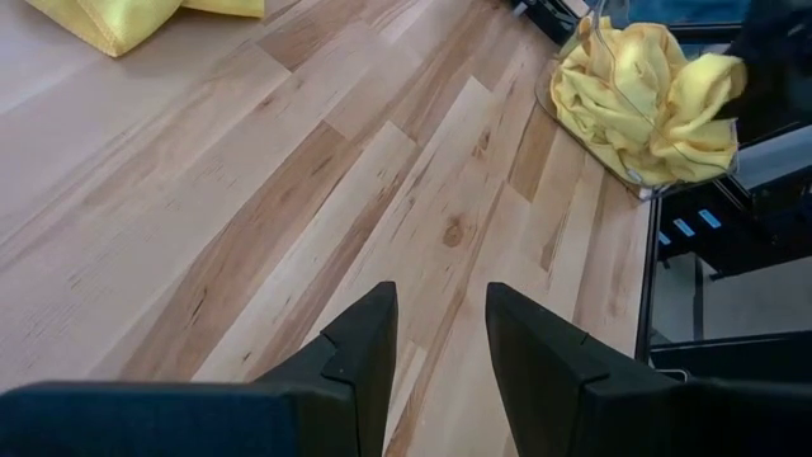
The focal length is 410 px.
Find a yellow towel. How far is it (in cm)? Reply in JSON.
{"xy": [638, 99], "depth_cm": 46.6}
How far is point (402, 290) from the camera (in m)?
0.33
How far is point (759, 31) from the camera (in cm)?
42.2
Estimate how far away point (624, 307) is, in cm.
46.8
